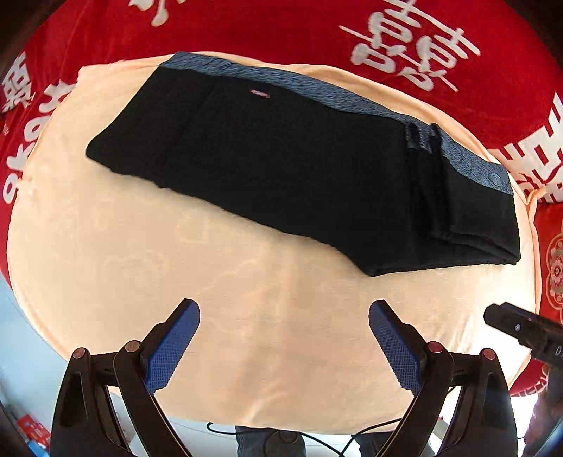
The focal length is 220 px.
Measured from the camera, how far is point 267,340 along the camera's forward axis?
195 mm

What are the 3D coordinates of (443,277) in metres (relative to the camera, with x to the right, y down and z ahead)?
(0.199, 0.044, 0.209)

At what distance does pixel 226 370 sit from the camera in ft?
0.634

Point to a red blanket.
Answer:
[246, 31]

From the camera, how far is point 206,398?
7.44 inches

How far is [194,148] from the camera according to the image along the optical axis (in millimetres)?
204

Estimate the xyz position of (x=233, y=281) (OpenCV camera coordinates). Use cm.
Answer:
(-4.8, 4.0, 20.8)

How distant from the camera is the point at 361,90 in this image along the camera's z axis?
236 mm

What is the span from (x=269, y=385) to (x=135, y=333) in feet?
0.536

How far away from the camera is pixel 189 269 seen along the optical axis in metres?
0.206

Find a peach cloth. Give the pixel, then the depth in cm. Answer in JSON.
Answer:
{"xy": [175, 246], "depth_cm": 20.7}

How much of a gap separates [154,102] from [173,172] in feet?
0.410

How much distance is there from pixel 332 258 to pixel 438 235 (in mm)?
125

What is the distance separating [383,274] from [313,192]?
11.1 cm

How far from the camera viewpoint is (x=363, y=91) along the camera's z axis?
0.236 m

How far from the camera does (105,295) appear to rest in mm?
193
